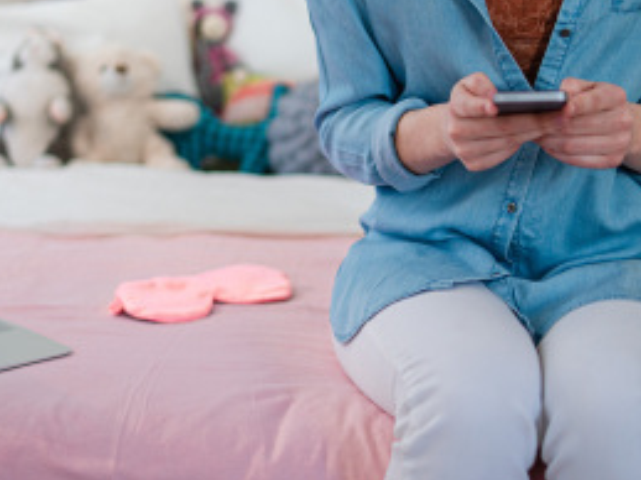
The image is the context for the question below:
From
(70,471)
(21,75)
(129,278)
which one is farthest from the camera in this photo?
(21,75)

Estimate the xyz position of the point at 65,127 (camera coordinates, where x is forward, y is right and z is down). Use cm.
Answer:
(244, -50, -22)

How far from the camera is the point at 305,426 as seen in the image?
111 cm

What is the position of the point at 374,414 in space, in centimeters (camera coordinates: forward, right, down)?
(113, 5, 16)

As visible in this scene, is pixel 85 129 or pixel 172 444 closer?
pixel 172 444

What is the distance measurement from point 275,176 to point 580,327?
1340mm

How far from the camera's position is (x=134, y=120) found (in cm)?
242

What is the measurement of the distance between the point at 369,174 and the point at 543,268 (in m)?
0.19

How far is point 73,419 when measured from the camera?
113 centimetres

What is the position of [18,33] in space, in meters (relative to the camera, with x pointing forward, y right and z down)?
(2.48, -0.60, -0.41)

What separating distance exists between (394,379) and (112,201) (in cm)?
114

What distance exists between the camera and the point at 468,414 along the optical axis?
3.13 feet

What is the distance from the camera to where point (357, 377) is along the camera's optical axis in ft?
3.84

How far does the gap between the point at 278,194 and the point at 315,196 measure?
66 millimetres

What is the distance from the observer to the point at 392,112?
46.3 inches

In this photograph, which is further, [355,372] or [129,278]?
[129,278]

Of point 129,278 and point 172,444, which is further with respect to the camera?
point 129,278

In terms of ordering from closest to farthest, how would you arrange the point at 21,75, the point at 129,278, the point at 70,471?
the point at 70,471, the point at 129,278, the point at 21,75

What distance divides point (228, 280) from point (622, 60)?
0.60 m

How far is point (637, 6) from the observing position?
3.95 feet

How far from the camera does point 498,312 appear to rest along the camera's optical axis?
43.7 inches

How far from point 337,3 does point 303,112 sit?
1110mm

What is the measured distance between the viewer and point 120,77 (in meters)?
2.39
